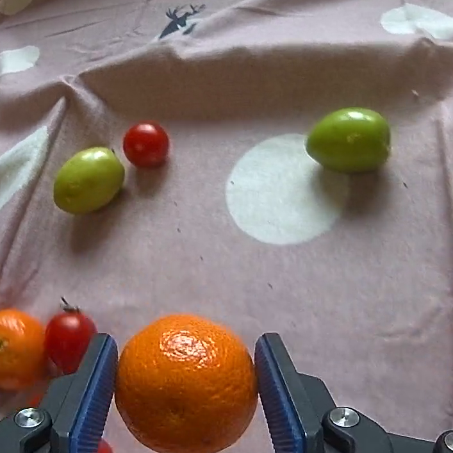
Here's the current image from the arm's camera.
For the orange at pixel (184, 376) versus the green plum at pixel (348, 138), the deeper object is the green plum.
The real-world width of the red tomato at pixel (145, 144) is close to 2.8 cm.
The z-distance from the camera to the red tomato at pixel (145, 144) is 23.1 cm.
